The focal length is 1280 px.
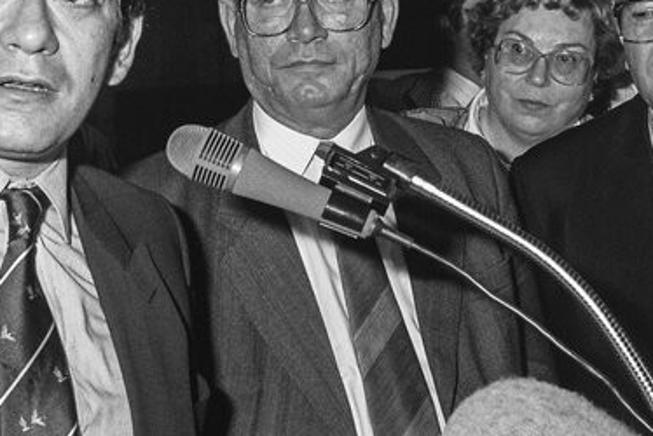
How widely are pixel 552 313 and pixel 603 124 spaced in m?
0.41

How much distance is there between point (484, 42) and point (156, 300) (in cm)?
179

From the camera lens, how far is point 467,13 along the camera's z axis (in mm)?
3570

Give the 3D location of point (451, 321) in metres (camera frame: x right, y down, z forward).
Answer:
(0.22, 0.19, 2.30)

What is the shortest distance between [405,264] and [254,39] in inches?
20.0

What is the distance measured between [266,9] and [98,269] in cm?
88

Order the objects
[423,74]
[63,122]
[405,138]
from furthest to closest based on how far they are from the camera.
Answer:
[423,74] > [405,138] > [63,122]

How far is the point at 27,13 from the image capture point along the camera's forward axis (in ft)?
5.19

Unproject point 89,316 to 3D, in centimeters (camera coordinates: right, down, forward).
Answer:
(-31, 13, 165)

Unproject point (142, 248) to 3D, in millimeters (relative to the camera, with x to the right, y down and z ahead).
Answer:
(-255, 42, 1771)

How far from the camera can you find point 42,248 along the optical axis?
1665 millimetres

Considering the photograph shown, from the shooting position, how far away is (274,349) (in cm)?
214

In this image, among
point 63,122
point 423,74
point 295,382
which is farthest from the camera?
point 423,74

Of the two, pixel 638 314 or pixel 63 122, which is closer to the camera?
pixel 63 122

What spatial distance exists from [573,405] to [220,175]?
506mm

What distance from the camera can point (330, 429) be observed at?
210cm

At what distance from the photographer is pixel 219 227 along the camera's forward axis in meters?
2.24

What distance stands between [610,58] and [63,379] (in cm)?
217

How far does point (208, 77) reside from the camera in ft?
18.6

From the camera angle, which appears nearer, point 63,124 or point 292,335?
point 63,124

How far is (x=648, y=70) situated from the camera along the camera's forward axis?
99.8 inches

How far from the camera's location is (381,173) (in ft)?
4.12

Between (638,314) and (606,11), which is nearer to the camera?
(638,314)
